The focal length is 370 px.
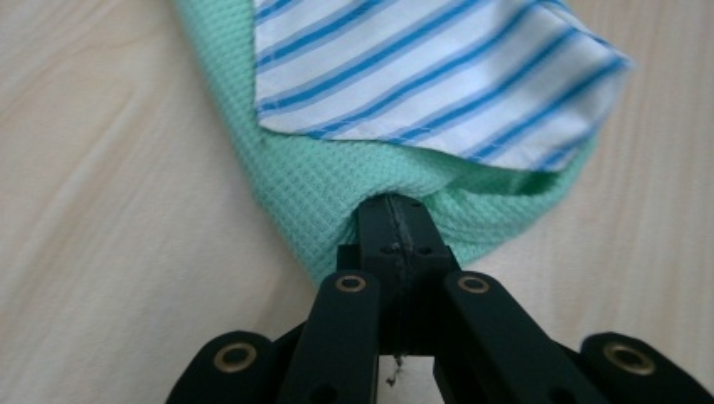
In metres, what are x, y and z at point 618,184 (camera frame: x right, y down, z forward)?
(0.099, -0.007, 0.137)

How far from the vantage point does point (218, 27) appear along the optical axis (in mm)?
109

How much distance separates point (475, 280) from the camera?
0.073 m

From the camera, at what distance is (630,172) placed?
0.457ft

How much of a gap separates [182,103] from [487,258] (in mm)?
110

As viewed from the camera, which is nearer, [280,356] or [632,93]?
[280,356]

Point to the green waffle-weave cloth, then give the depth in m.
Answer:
(337,180), 0.089 m

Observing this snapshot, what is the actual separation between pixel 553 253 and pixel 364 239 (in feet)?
0.264

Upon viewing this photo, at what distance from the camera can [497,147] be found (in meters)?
0.101

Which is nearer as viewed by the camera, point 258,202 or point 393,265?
point 393,265

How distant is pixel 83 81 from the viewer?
0.121 m

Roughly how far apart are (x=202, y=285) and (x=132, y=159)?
47 millimetres

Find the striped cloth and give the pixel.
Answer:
(438, 76)

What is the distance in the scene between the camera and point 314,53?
10.0cm

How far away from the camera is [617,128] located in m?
0.145

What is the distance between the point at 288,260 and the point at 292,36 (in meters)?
0.065

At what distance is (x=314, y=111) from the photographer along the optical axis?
0.095 m

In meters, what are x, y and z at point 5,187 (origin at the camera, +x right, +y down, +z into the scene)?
(-0.104, -0.004, 0.108)

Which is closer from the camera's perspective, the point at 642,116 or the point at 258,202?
the point at 258,202
